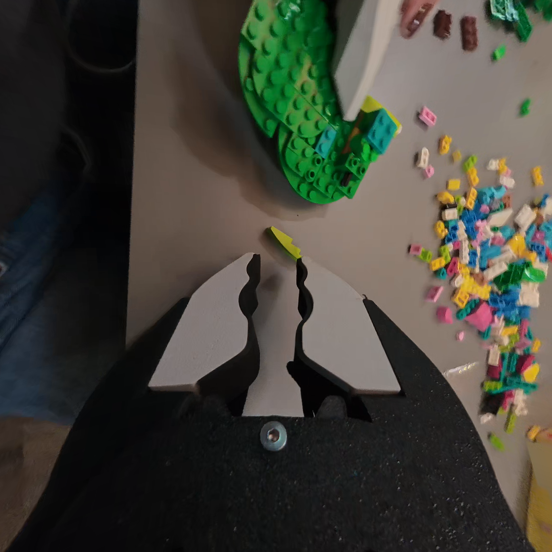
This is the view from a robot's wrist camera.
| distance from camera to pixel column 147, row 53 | 4.6 inches |
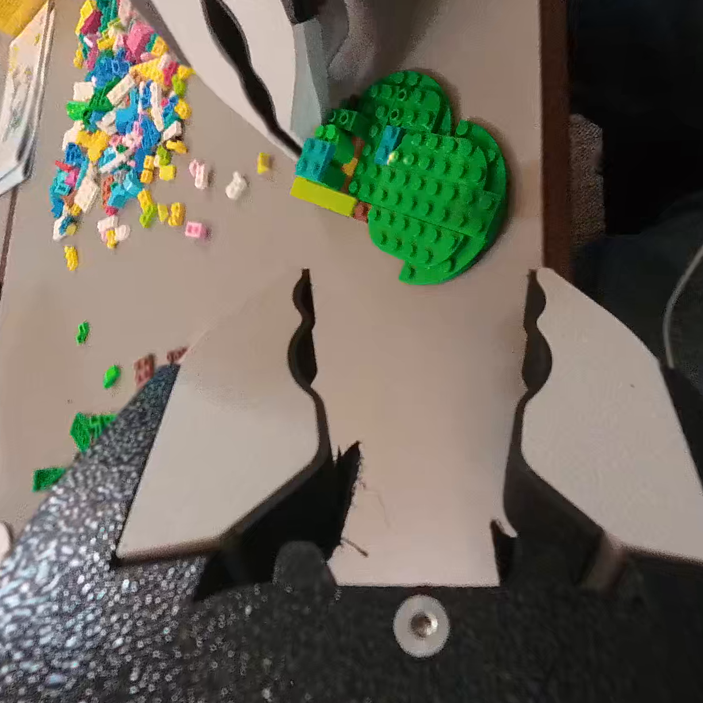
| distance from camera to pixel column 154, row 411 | 3.4 inches |
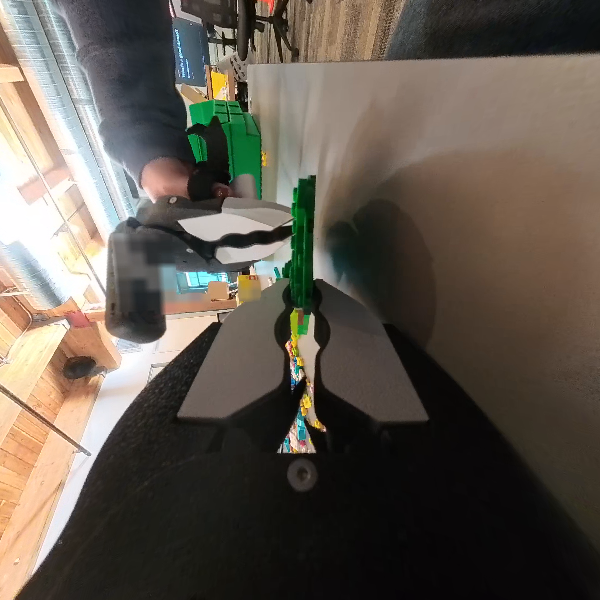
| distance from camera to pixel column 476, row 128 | 2.4 inches |
